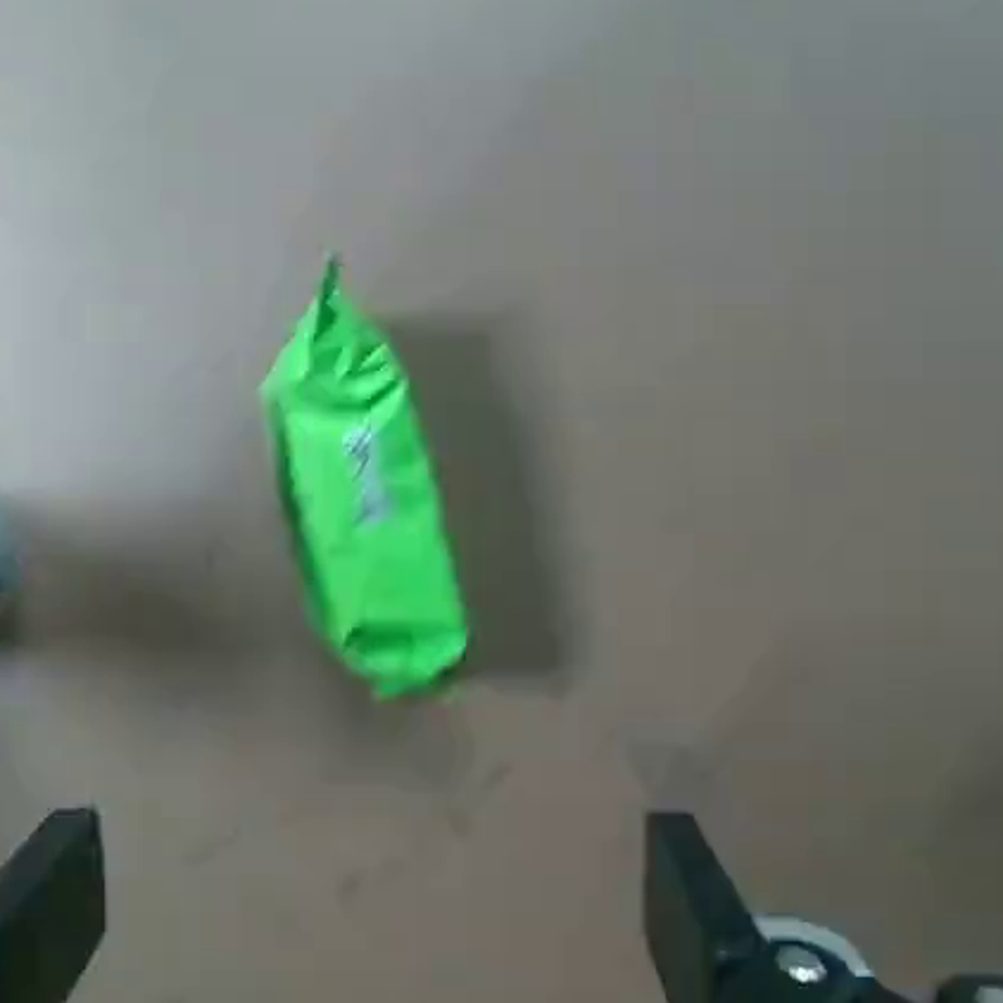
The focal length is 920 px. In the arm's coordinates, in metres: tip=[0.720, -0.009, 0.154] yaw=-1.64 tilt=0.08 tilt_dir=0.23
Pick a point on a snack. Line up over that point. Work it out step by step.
Snack: at (362, 497)
Spot straight below the gripper: (411, 681)
Error right in the picture ≈ -0.013 m
Error up in the picture ≈ 0.051 m
Picture right, in the arm's axes = (cos(yaw), sin(yaw)) = (cos(-1.64), sin(-1.64)) = (-0.069, -0.998)
Picture up, in the arm's axes = (-sin(yaw), cos(yaw)) = (0.998, -0.069)
Move = error right * picture right + error up * picture up = -0.013 * (-0.069, -0.998) + 0.051 * (0.998, -0.069) = (0.052, 0.009) m
Target = tip + move = (0.720, -0.009) + (0.052, 0.009) = (0.772, 0.000) m
Length of the move = sqrt(0.052^2 + 0.009^2) = 0.053 m
Lined up to begin with (within 0.02 m)? 0.053 >= 0.02, so no
